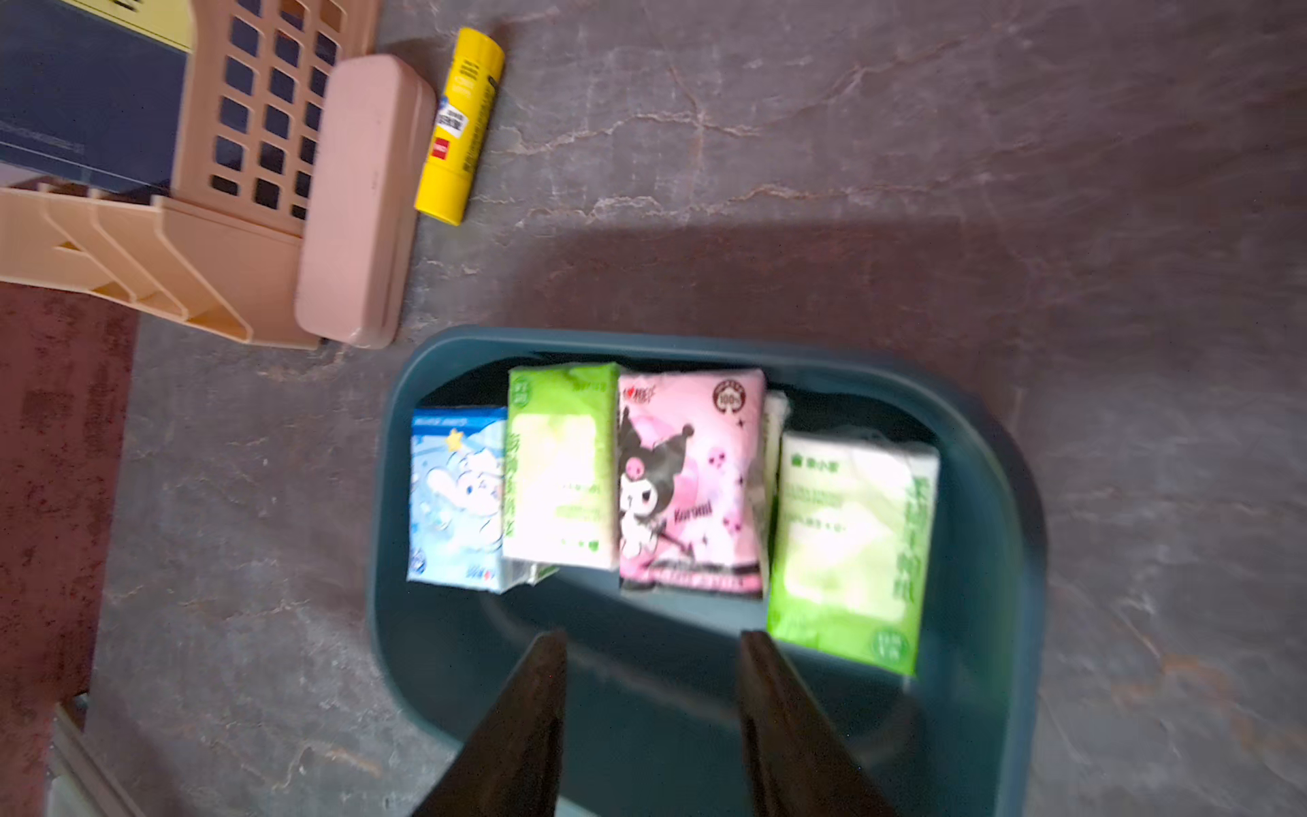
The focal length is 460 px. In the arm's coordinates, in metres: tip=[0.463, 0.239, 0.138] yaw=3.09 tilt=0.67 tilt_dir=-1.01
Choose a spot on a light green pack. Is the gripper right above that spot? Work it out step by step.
Light green pack: pixel (855, 515)
Where the gripper would land: (725, 577)
Offset right in the image ≈ 0.039 m
Offset up in the image ≈ 0.018 m
Image right, in the arm's axes = (cos(yaw), sin(yaw)) = (cos(3.09), sin(3.09)) = (-0.999, 0.052)
Image up, in the arm's axes = (-sin(yaw), cos(yaw)) = (-0.052, -0.999)
Move = offset right · image right + offset up · image up = 0.039 · (-0.999, 0.052) + 0.018 · (-0.052, -0.999) = (-0.040, -0.016) m
Goal = tip + move = (0.463, 0.239) + (-0.040, -0.016) = (0.423, 0.223) m
Distance to move = √((-0.040)² + (-0.016)²) = 0.043 m
Lined up (within 0.02 m)? 0.043 ≥ 0.02, so no
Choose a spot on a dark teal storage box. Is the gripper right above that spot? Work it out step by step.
Dark teal storage box: pixel (937, 733)
Where the gripper would land: (725, 577)
Offset right in the image ≈ 0.064 m
Offset up in the image ≈ -0.053 m
Image right, in the arm's axes = (cos(yaw), sin(yaw)) = (cos(3.09), sin(3.09)) = (-0.999, 0.052)
Image up, in the arm's axes = (-sin(yaw), cos(yaw)) = (-0.052, -0.999)
Move = offset right · image right + offset up · image up = 0.064 · (-0.999, 0.052) + (-0.053) · (-0.052, -0.999) = (-0.061, 0.056) m
Goal = tip + move = (0.463, 0.239) + (-0.061, 0.056) = (0.402, 0.295) m
Distance to move = √((-0.061)² + 0.056²) = 0.083 m
Lined up (within 0.02 m)? 0.083 ≥ 0.02, so no
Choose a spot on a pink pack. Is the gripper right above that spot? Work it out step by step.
Pink pack: pixel (691, 415)
Where the gripper would land: (725, 577)
Offset right in the image ≈ -0.012 m
Offset up in the image ≈ 0.050 m
Image right, in the arm's axes = (cos(yaw), sin(yaw)) = (cos(3.09), sin(3.09)) = (-0.999, 0.052)
Image up, in the arm's axes = (-sin(yaw), cos(yaw)) = (-0.052, -0.999)
Move = offset right · image right + offset up · image up = -0.012 · (-0.999, 0.052) + 0.050 · (-0.052, -0.999) = (0.009, -0.051) m
Goal = tip + move = (0.463, 0.239) + (0.009, -0.051) = (0.472, 0.188) m
Distance to move = √(0.009² + (-0.051)²) = 0.052 m
Lined up (within 0.02 m)? 0.052 ≥ 0.02, so no
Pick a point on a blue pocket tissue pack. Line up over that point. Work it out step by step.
Blue pocket tissue pack: pixel (456, 495)
Where the gripper would land: (725, 577)
Offset right in the image ≈ -0.117 m
Offset up in the image ≈ 0.019 m
Image right, in the arm's axes = (cos(yaw), sin(yaw)) = (cos(3.09), sin(3.09)) = (-0.999, 0.052)
Image up, in the arm's axes = (-sin(yaw), cos(yaw)) = (-0.052, -0.999)
Move = offset right · image right + offset up · image up = -0.117 · (-0.999, 0.052) + 0.019 · (-0.052, -0.999) = (0.116, -0.025) m
Goal = tip + move = (0.463, 0.239) + (0.116, -0.025) = (0.579, 0.214) m
Distance to move = √(0.116² + (-0.025)²) = 0.119 m
Lined up to begin with (within 0.02 m)? 0.119 ≥ 0.02, so no
